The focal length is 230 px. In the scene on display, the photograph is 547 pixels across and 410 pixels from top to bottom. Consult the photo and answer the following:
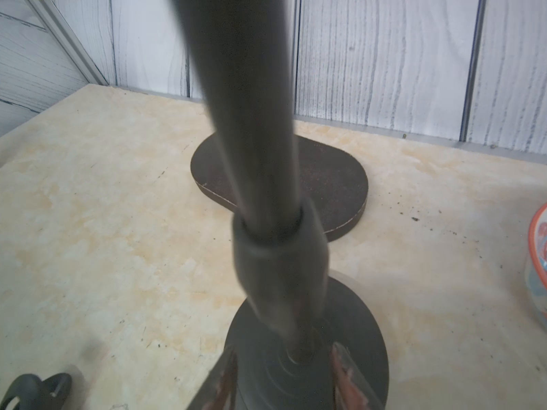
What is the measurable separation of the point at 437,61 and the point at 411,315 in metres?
0.250

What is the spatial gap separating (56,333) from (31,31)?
57.6 cm

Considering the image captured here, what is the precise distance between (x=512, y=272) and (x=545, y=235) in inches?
1.64

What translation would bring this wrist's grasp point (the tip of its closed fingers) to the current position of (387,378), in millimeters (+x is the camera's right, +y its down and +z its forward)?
(63, 40, 36)

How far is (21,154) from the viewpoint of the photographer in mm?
431

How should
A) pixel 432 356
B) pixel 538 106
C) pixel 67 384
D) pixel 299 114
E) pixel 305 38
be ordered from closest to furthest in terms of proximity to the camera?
pixel 432 356
pixel 67 384
pixel 538 106
pixel 305 38
pixel 299 114

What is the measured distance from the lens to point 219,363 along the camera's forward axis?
0.259 ft

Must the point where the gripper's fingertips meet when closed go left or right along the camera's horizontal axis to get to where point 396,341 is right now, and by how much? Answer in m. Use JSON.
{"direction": "right", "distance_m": 0.083}

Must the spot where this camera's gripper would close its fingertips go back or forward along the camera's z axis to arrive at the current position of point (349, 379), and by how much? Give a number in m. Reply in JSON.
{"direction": "back", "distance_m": 0.024}

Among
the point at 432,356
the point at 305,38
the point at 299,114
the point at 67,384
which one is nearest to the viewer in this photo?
the point at 432,356

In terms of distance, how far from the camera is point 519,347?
5.50 inches

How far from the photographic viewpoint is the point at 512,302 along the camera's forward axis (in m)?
0.156

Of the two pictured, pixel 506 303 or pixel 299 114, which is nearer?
pixel 506 303

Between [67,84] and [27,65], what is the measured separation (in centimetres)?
6.1

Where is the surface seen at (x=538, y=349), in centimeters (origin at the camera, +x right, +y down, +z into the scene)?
(17.4, 8.8, 13.7)

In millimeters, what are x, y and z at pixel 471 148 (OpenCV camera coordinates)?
(231, -61, 260)

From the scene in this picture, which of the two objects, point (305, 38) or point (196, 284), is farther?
point (305, 38)

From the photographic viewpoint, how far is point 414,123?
295 mm

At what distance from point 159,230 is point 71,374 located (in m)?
0.130

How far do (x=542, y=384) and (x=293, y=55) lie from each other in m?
0.383

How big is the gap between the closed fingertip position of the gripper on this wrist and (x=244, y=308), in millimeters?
84

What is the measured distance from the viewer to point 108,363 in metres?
0.184

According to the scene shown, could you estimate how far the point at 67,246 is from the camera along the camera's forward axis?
10.73 inches

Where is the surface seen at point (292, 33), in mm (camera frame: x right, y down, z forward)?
(26, -208, 312)

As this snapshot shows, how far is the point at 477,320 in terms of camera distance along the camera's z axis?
6.03 inches

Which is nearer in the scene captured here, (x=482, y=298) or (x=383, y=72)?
(x=482, y=298)

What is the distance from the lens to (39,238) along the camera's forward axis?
29.0 centimetres
